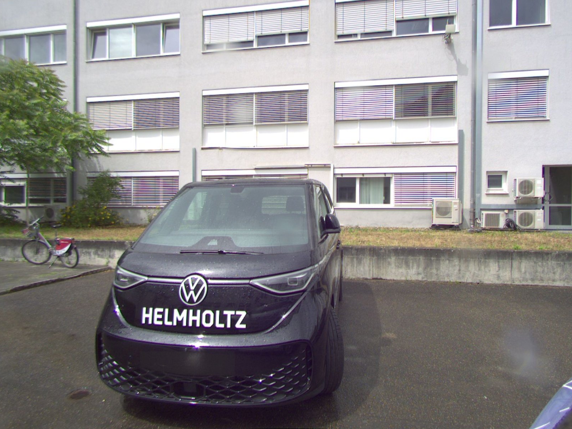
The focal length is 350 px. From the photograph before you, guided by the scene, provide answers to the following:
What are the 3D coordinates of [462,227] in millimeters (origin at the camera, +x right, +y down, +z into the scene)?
(5803, 415, 11591)

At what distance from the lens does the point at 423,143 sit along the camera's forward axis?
40.9 ft

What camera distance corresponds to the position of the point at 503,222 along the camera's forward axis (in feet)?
37.9

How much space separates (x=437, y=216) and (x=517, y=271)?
16.8ft

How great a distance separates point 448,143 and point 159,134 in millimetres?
11087

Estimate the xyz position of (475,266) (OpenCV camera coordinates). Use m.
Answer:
(3.83, 1.00, 7.13)

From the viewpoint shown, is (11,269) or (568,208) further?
(568,208)

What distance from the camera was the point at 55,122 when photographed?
37.9ft

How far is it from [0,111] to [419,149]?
1355 cm

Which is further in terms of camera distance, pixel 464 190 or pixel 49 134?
pixel 464 190

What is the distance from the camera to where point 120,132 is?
49.1 ft

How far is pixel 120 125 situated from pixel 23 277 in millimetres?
8981

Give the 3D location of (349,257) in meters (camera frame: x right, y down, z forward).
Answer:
(1.37, 0.90, 7.62)

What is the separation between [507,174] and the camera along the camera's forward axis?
12.1 metres

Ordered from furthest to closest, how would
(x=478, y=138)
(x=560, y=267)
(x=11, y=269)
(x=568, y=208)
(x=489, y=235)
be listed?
(x=568, y=208) → (x=478, y=138) → (x=489, y=235) → (x=11, y=269) → (x=560, y=267)

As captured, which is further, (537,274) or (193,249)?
(537,274)

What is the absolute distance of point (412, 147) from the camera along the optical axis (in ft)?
41.1

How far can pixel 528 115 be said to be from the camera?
469 inches

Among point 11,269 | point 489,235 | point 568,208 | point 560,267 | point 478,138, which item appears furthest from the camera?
point 568,208

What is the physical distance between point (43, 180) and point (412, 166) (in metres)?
15.4

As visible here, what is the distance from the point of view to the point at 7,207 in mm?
15863

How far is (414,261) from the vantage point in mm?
7342

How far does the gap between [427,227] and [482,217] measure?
5.96 ft
